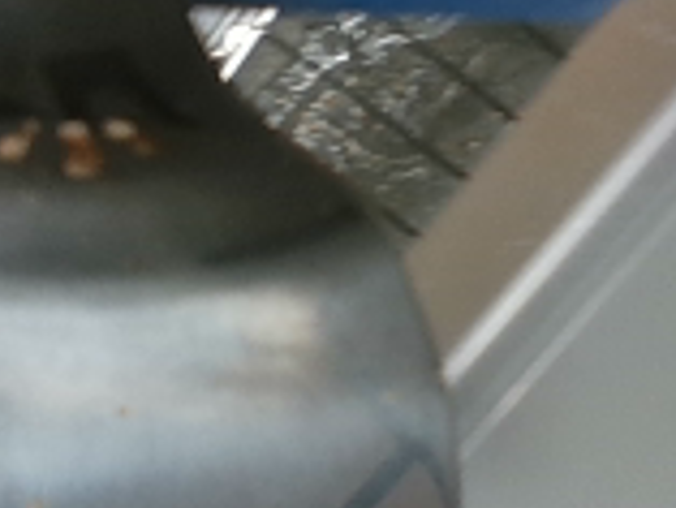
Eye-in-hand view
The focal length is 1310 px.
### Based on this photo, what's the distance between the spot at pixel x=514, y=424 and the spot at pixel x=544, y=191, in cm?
3.5 cm.

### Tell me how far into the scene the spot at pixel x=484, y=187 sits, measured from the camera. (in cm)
19.4 cm.

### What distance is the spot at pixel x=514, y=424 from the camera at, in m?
0.195 m.

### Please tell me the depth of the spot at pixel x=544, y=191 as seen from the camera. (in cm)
18.8 cm.

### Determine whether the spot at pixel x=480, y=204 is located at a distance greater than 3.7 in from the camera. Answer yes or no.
Yes.

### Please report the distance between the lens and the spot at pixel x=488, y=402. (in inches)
7.6 in.

